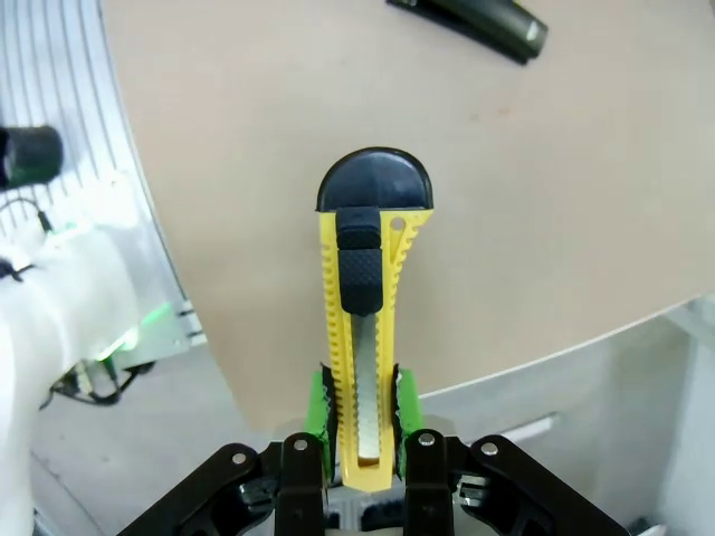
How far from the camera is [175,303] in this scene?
0.456 metres

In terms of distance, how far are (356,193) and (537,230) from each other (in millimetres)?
253

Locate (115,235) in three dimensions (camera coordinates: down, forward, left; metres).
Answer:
(-0.052, 0.430, 0.293)

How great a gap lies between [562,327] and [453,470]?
0.296 metres

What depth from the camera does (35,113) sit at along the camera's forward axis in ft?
1.289

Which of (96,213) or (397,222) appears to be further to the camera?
(96,213)

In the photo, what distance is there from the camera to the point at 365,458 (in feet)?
0.472

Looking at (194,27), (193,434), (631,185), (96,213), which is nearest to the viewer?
(194,27)

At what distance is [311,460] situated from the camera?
0.309 feet

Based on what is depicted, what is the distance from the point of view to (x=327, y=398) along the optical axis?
12.6cm

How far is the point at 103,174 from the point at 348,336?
45.1 centimetres

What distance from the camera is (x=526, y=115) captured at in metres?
0.287

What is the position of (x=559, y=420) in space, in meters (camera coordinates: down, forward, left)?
(0.442, 1.106, -0.626)

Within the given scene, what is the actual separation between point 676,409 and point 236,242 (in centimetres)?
161.2

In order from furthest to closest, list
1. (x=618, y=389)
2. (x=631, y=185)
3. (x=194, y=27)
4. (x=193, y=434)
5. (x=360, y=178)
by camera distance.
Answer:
(x=193, y=434) > (x=618, y=389) > (x=631, y=185) > (x=194, y=27) > (x=360, y=178)

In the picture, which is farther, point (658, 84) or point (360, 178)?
point (658, 84)

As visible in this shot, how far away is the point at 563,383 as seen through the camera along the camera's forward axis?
1.070 meters

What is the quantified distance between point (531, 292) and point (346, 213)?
269 mm

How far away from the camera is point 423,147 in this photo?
29.4 cm

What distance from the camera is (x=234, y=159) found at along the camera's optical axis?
0.957 ft

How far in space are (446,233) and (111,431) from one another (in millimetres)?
1590

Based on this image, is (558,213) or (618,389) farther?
(618,389)

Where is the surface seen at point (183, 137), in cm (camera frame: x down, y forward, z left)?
(-10.9, 28.5, 13.6)
